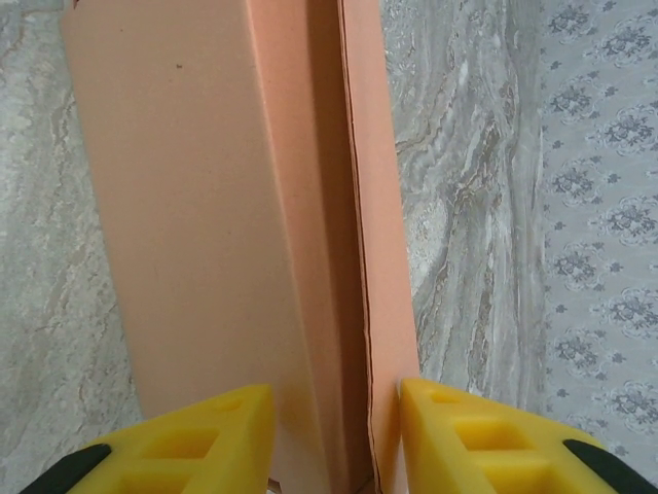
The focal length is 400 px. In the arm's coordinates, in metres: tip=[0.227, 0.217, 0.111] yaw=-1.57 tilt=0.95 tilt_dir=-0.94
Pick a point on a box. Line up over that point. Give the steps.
Box: pixel (236, 117)
Spot straight below the gripper: (334, 399)
Error right in the picture ≈ -0.022 m
Error up in the picture ≈ 0.063 m
Picture right, in the arm's axes = (cos(yaw), sin(yaw)) = (cos(-1.57), sin(-1.57)) = (0.001, -1.000)
Picture up, in the arm's axes = (-sin(yaw), cos(yaw)) = (1.000, 0.001)
Move = error right × picture right + error up × picture up = -0.022 × (0.001, -1.000) + 0.063 × (1.000, 0.001) = (0.063, 0.022) m
Target = tip + move = (0.227, 0.217) + (0.063, 0.022) = (0.290, 0.239) m
Distance to move = √(0.063² + 0.022²) = 0.067 m
Lined up already (within 0.02 m)? 0.067 ≥ 0.02, so no
